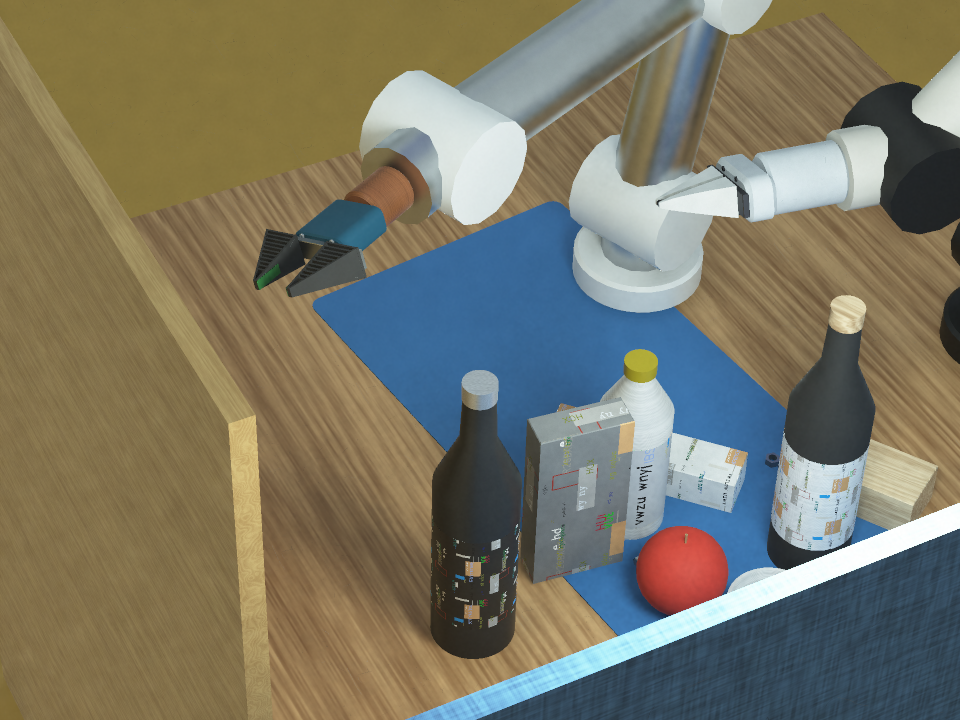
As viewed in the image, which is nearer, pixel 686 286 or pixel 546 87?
pixel 546 87

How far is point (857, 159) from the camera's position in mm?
2169

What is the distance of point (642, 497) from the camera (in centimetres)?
222.7

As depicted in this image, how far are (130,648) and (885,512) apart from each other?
2.313 feet

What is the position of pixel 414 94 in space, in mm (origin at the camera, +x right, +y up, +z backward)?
(-58, 235, -2160)

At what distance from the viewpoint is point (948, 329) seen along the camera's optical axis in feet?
8.023

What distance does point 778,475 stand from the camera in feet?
7.184

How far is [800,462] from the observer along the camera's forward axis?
214.2 centimetres

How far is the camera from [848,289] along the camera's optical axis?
8.308 feet

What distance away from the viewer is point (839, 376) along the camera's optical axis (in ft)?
6.848

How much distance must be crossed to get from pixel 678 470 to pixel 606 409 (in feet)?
0.580

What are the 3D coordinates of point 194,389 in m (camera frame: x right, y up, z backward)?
(-0.198, -0.020, -1.694)

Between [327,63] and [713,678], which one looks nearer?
[713,678]

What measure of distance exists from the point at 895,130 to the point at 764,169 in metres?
0.124

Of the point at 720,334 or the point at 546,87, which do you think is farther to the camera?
the point at 720,334

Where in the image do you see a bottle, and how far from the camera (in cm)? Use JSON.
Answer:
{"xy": [475, 531], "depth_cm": 204.4}

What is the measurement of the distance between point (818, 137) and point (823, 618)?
1.134m

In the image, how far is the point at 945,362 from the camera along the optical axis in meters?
2.454
